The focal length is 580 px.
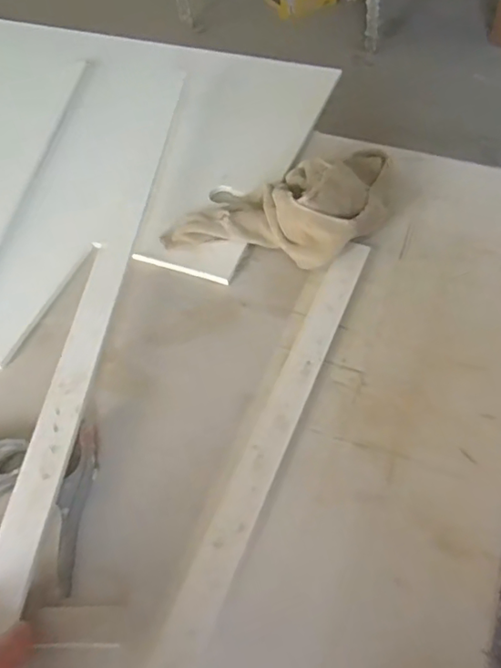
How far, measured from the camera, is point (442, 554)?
0.577 metres

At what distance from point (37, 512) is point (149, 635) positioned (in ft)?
0.514

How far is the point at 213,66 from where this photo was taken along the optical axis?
91.5 cm

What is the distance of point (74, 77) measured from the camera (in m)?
1.046

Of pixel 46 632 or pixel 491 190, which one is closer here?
pixel 46 632

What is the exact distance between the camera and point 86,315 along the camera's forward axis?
0.707m

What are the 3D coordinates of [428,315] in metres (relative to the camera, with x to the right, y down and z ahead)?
(0.219, -0.023, 0.703)

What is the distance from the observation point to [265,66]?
92.6 cm

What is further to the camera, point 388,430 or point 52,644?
point 388,430

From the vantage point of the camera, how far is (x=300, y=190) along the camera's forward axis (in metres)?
0.757

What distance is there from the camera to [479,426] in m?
0.624

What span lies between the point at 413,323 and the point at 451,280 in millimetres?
89

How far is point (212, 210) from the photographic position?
31.44 inches

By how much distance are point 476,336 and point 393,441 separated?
0.161 m

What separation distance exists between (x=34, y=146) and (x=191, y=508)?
76.1 centimetres

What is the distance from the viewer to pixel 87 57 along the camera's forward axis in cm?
104.0

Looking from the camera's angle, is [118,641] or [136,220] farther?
[136,220]

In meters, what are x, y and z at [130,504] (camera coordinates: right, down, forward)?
(-0.126, 0.177, 0.632)

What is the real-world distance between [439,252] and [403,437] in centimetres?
27.2

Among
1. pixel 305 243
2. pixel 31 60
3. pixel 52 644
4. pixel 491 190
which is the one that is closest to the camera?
pixel 52 644

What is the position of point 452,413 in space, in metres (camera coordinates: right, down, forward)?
(0.222, 0.086, 0.639)

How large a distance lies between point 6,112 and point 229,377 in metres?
0.717

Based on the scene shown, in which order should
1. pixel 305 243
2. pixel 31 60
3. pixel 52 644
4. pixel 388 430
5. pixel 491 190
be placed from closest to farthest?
pixel 52 644, pixel 388 430, pixel 305 243, pixel 491 190, pixel 31 60
